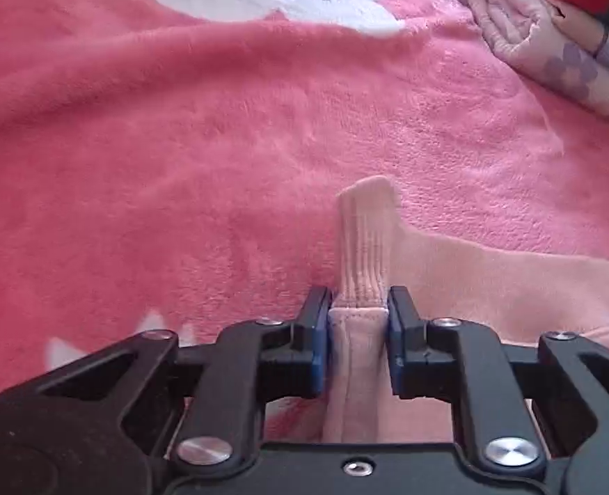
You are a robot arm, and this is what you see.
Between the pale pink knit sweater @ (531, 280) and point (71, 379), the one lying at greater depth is the pale pink knit sweater @ (531, 280).
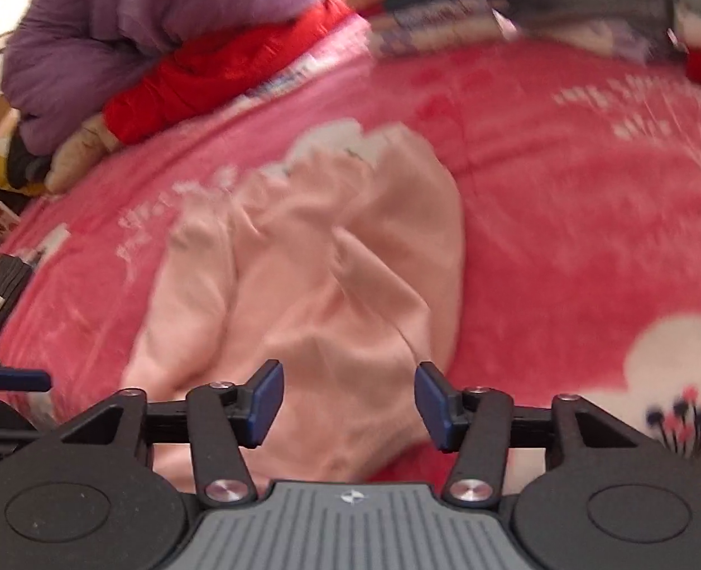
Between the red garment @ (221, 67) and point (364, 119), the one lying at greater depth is the red garment @ (221, 67).
